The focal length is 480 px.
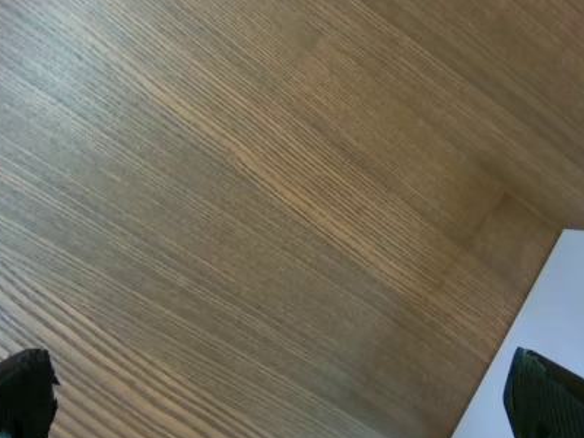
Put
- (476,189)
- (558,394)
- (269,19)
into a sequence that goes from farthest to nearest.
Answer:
(476,189), (269,19), (558,394)

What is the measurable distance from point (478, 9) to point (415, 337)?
224 mm

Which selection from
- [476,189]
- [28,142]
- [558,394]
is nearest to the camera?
[558,394]

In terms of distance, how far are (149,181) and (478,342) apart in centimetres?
24.0

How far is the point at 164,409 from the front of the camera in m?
0.281

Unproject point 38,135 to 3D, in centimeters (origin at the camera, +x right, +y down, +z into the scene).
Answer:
(-14.2, -4.7, 26.0)

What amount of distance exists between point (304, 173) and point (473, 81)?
0.134 metres

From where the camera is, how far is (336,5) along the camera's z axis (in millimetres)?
295

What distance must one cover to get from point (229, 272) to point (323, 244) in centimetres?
6.1

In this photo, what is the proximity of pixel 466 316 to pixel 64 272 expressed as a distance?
25.5 centimetres

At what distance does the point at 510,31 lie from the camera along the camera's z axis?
1.059 ft

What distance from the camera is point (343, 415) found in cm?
30.6

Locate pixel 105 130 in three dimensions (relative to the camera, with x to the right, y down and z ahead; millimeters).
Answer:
(-107, -51, 268)

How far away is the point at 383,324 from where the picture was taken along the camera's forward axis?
31.0cm

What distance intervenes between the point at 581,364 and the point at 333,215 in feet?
0.532

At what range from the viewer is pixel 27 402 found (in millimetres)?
85

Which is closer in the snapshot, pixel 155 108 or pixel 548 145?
pixel 155 108

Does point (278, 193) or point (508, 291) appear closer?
point (278, 193)

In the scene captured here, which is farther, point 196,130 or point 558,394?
point 196,130

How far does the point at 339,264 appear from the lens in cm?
30.2

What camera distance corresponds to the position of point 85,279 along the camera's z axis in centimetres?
26.9

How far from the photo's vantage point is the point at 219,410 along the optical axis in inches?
11.36

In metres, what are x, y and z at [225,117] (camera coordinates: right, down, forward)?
(-0.040, -0.061, 0.283)
